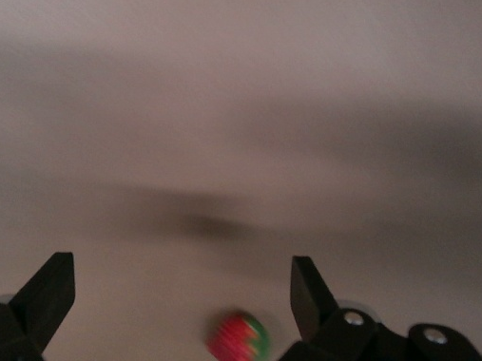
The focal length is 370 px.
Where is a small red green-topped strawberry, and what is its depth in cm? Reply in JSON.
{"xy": [240, 339], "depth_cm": 22.7}
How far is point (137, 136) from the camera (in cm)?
21.3
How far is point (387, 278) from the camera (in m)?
0.230
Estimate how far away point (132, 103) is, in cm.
20.9
